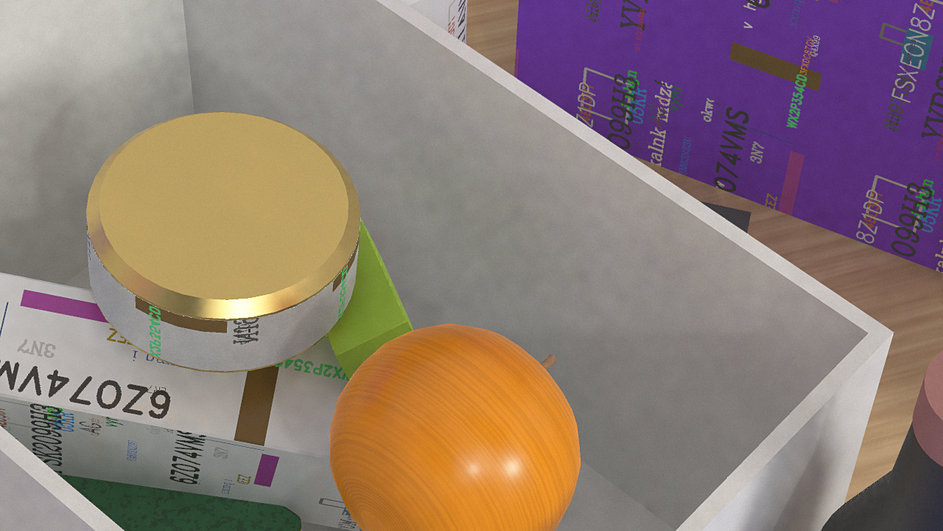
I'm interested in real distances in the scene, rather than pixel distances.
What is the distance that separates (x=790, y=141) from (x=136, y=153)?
27.3cm

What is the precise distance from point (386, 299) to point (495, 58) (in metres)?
0.245

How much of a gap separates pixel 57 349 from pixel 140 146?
2.72 inches

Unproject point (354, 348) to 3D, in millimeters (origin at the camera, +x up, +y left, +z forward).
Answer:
(-26, 37, 730)

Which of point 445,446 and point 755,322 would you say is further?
point 755,322

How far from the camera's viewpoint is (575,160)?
2.367 feet

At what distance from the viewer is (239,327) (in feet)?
2.300

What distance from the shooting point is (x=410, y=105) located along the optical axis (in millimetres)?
770

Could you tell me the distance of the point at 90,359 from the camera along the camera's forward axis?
732 millimetres

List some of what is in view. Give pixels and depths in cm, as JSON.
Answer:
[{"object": "can", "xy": [222, 241], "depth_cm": 71.1}]

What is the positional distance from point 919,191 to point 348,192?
0.821ft

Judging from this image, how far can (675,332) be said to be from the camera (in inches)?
29.20

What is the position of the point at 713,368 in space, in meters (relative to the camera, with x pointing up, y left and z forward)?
(-0.033, -0.077, 0.739)

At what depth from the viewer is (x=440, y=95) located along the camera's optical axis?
0.753 meters

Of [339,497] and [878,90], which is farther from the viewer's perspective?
[878,90]

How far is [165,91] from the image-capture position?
860 mm

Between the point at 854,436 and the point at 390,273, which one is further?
the point at 390,273

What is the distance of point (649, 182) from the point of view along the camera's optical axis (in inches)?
27.63
